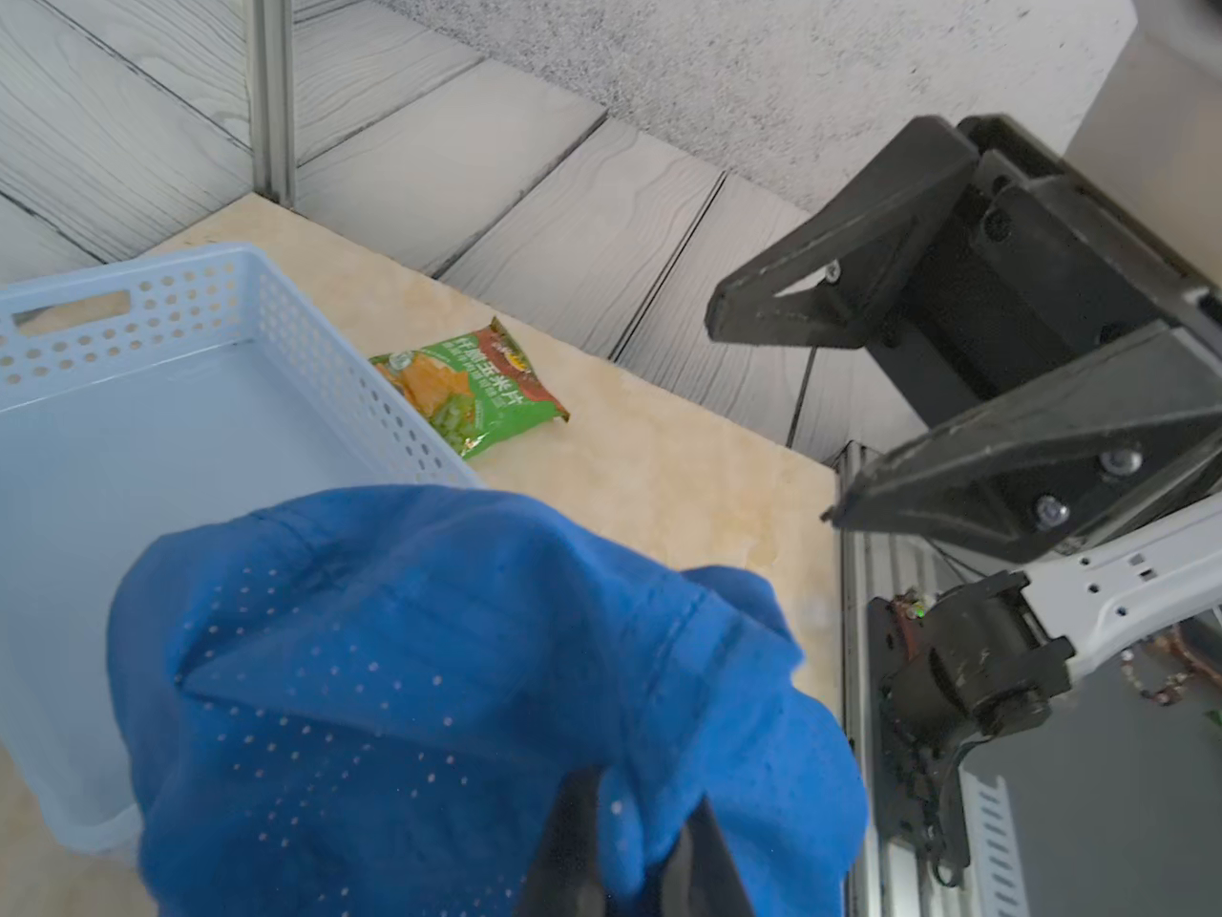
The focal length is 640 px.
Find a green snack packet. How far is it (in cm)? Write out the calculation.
Position in the image: (470, 383)
Edge pixels: (451, 339), (491, 445)
Apparent size = √((491 − 451)² + (445 − 339)²) = 113 px
Actual size ≈ 10.0 cm
Distance = focal length × actual size ÷ apparent size = 640 × 10.0 ÷ 113 = 56.6 cm
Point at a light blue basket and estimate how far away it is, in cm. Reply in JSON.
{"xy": [44, 439], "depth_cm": 42.1}
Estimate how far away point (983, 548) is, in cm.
16.1
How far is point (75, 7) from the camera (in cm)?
44.7
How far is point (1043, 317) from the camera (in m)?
0.156
